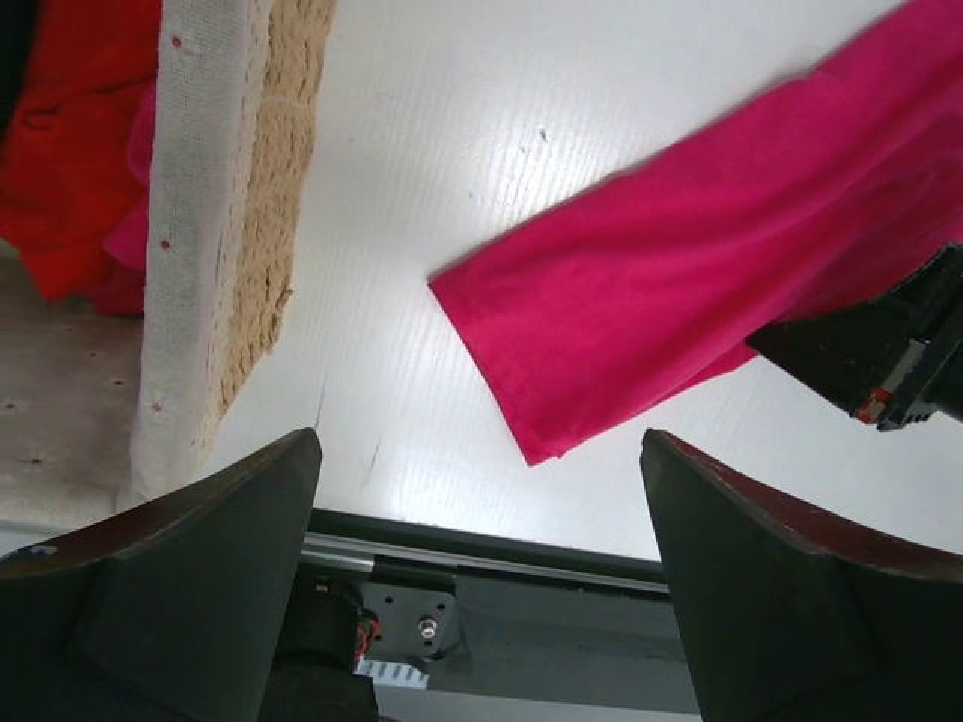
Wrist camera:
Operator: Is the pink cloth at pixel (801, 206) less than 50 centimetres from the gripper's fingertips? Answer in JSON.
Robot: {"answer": true}
